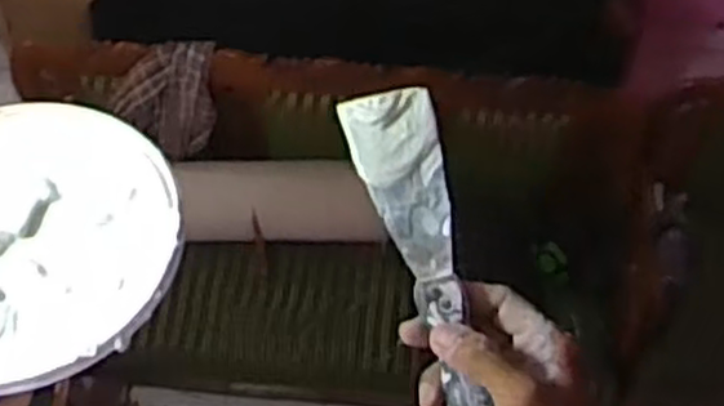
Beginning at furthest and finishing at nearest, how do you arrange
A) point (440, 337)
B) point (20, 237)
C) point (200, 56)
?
point (200, 56) > point (20, 237) > point (440, 337)

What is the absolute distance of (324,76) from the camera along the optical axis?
267.6 centimetres

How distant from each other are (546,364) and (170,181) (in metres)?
0.233

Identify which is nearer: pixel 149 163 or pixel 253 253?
pixel 149 163

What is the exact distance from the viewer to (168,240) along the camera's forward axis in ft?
1.764

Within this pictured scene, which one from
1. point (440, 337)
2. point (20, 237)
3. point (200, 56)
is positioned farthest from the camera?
point (200, 56)

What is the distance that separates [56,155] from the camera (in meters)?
0.573

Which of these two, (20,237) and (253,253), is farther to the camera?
(253,253)

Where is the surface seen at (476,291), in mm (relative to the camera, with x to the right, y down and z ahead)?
(61, 47, 519)

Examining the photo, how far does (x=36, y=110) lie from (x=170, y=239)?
13.0cm

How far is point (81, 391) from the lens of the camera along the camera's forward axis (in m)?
2.823

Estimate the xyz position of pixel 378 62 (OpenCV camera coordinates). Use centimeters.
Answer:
(4.7, -39.4, 270.3)

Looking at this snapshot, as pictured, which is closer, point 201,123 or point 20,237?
point 20,237

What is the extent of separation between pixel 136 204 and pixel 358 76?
85.60 inches

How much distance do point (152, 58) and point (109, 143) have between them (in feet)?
7.223

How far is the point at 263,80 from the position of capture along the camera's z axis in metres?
2.717

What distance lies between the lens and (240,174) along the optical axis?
9.358ft

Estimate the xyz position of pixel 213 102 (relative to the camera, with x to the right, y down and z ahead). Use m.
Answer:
(-0.424, -0.288, 2.764)

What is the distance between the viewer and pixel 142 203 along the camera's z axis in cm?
55.8

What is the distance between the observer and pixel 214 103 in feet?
9.091

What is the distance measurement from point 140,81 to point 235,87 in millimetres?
267

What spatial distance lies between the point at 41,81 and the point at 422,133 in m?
2.477

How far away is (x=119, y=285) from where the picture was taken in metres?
0.527
